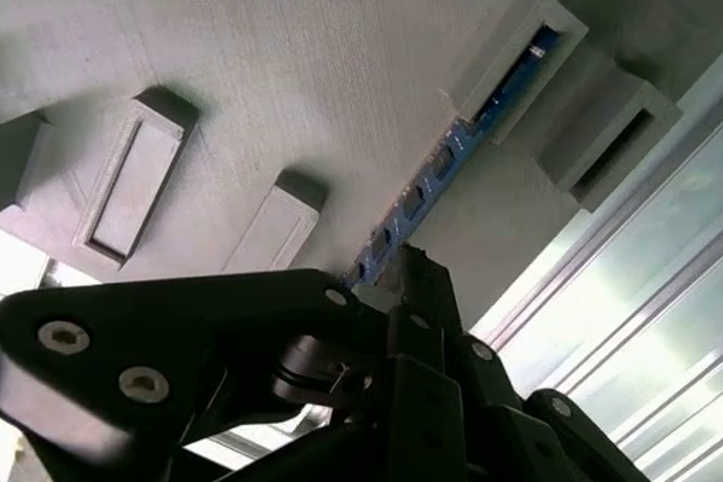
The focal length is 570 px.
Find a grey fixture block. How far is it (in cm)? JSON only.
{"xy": [158, 122], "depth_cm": 16.5}
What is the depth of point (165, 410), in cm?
7.3
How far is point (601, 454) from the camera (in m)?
0.113
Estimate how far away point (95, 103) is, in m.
0.173
